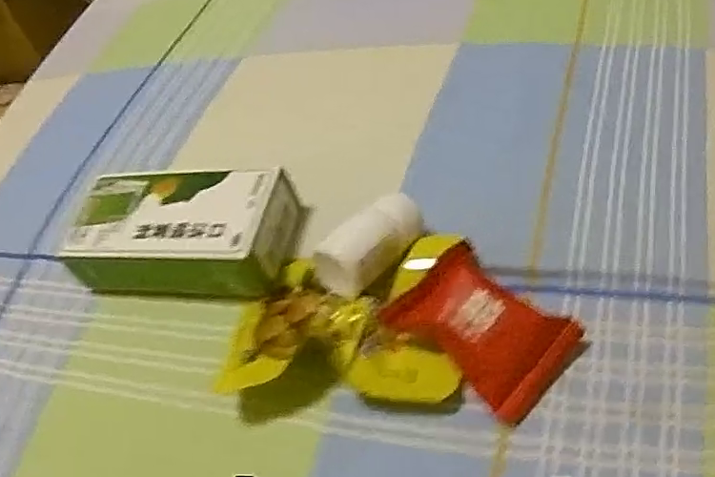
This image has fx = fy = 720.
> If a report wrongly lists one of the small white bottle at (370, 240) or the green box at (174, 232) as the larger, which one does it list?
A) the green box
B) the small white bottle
B)
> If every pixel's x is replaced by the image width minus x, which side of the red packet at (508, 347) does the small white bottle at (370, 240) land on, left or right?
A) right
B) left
A)
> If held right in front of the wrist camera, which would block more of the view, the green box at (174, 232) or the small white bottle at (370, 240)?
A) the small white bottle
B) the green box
B)
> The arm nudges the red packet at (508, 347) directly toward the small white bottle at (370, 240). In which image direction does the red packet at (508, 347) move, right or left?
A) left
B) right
A)
